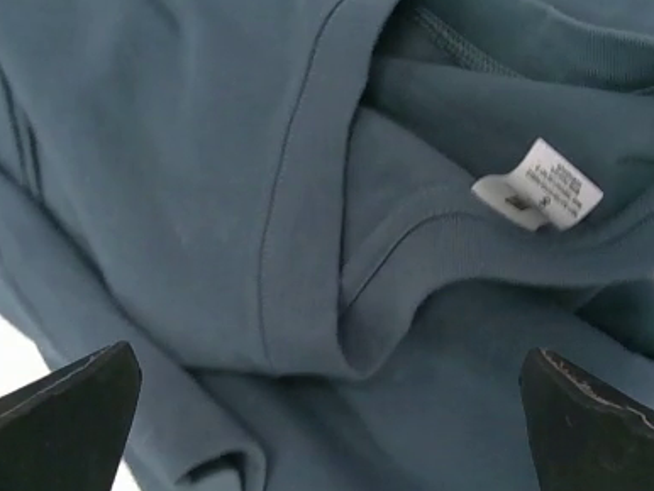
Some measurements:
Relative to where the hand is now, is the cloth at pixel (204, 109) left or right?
left

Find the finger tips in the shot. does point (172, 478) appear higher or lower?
lower

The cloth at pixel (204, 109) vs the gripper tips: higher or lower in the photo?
higher

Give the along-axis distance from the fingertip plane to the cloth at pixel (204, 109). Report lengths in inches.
4.5 in

